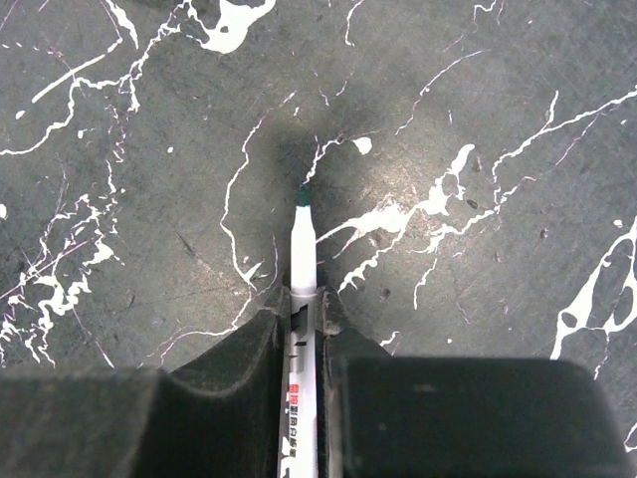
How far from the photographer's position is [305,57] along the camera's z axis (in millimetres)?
137

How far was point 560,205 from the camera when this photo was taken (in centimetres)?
14.5

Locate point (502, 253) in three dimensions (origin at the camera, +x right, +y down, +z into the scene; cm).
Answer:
(6.4, 0.5, 14.8)

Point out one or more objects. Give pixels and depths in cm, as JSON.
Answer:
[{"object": "white pen", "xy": [303, 249], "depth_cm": 14.1}]

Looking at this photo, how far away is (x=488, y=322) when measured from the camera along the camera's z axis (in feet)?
0.502

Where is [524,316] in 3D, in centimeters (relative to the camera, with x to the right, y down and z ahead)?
(7.4, 2.8, 15.2)

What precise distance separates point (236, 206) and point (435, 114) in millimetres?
72

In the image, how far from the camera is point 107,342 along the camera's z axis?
157 mm

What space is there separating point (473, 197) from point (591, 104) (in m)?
0.048

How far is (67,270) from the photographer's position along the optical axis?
15.2cm

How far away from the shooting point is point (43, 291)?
154 millimetres

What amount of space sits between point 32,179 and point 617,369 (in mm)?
218

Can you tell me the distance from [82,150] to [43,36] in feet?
0.120

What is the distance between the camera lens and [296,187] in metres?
0.145

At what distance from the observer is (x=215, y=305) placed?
0.504ft
